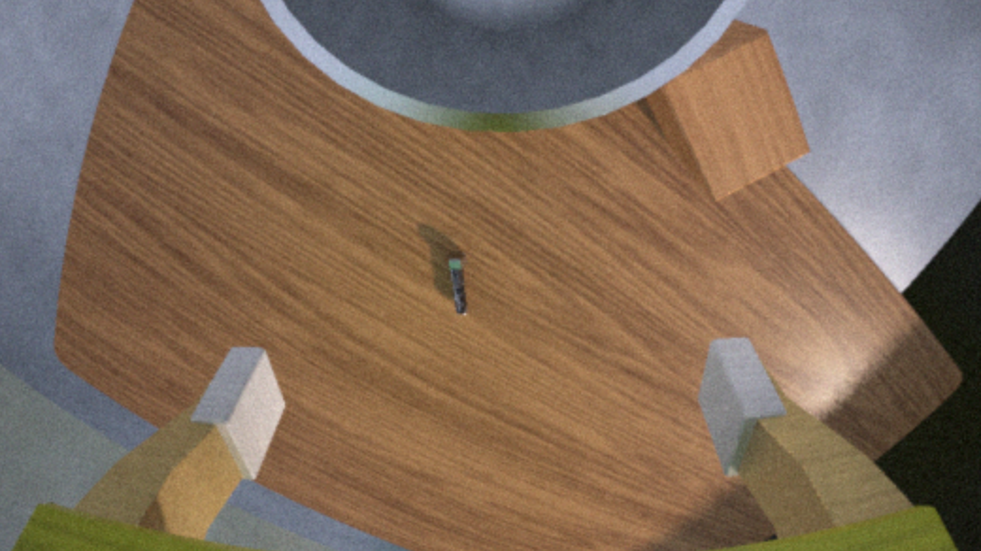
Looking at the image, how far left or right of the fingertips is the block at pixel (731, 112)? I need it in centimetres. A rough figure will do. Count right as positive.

7

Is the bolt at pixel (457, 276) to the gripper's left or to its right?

left

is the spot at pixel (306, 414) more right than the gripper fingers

no

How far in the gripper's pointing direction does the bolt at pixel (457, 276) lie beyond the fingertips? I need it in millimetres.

106

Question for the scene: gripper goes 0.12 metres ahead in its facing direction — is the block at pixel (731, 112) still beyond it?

no

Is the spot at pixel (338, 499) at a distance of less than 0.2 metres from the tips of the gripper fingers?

no

